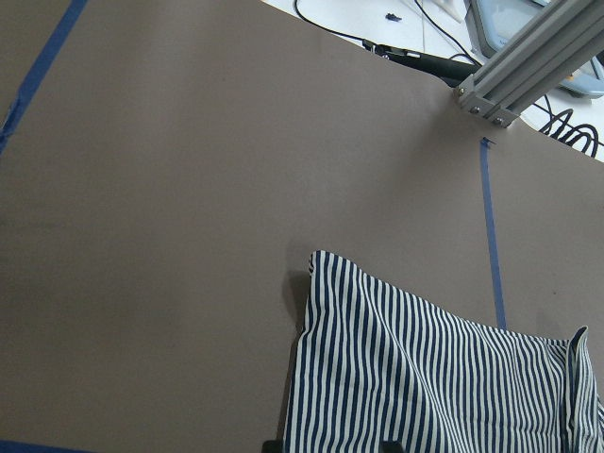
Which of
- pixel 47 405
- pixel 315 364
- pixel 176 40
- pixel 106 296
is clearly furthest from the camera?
pixel 176 40

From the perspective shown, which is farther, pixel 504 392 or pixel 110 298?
pixel 504 392

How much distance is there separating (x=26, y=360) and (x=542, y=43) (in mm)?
469

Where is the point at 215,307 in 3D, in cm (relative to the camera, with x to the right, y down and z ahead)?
(-5.6, 5.0, 28.3)

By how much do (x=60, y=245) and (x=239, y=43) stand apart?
0.233 metres

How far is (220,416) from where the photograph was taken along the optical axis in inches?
10.12

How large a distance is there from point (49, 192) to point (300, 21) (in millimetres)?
291

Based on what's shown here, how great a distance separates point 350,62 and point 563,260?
29.5 cm

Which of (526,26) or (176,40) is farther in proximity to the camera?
(526,26)

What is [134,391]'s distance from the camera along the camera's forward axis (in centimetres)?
24.5

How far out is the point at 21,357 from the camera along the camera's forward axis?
0.230 m

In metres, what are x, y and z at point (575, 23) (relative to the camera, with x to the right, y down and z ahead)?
(0.239, -0.181, 0.382)

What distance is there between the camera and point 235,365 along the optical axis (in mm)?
273

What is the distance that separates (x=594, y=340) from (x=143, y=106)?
451 millimetres

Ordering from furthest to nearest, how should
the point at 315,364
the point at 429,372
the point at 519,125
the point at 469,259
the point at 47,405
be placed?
the point at 519,125, the point at 469,259, the point at 429,372, the point at 315,364, the point at 47,405

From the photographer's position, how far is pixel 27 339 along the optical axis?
9.23 inches

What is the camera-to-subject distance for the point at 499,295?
0.390 metres

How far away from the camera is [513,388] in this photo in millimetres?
344

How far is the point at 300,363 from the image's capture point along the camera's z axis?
0.289 meters

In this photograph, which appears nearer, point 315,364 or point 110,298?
point 110,298

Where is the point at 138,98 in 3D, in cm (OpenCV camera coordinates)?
(-12.1, -9.6, 32.4)

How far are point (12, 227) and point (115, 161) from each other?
0.075 meters

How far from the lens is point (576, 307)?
42.5 centimetres
